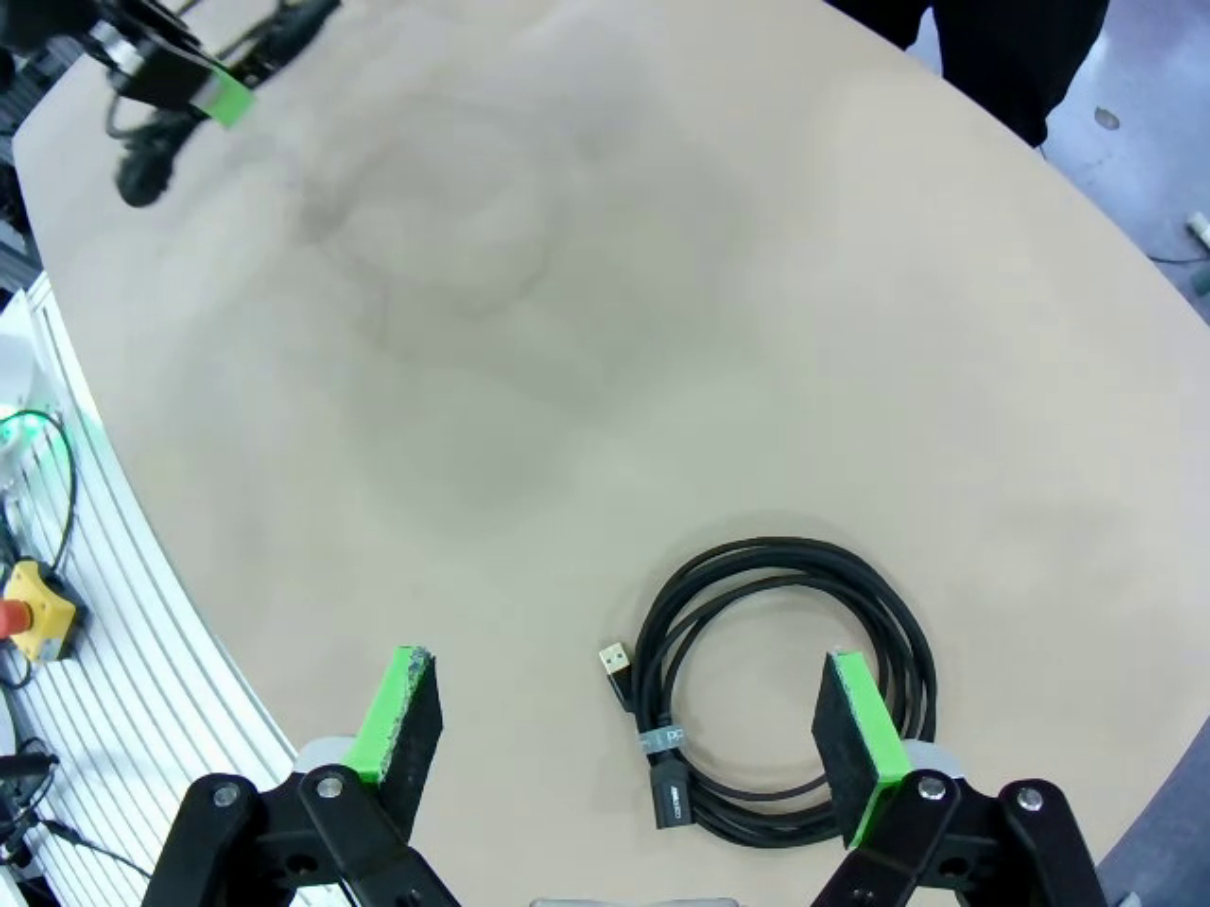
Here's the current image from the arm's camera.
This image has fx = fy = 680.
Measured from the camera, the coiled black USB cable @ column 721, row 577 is 328 millimetres away.
